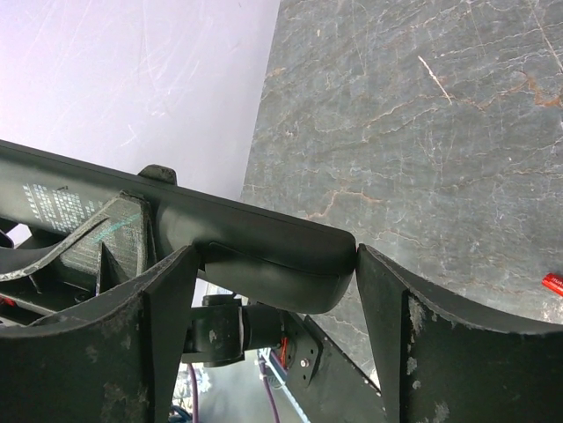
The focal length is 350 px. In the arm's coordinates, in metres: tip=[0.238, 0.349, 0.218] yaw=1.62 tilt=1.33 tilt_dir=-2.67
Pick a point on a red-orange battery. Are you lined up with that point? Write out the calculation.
Red-orange battery: pixel (552, 281)
Spot straight below the gripper: (274, 254)
Error right in the image ≈ 0.025 m
Error up in the image ≈ -0.013 m
Image right, in the arm's axes = (cos(yaw), sin(yaw)) = (cos(1.62), sin(1.62)) = (-0.049, 0.999)
Image up, in the arm's axes = (-sin(yaw), cos(yaw)) = (-0.999, -0.049)
Move = error right · image right + error up · image up = 0.025 · (-0.049, 0.999) + (-0.013) · (-0.999, -0.049) = (0.012, 0.026) m
Target = tip + move = (0.238, 0.349) + (0.012, 0.026) = (0.250, 0.375) m
Length of the move = √(0.012² + 0.026²) = 0.029 m
Lined up (within 0.02 m)? 0.029 ≥ 0.02, so no
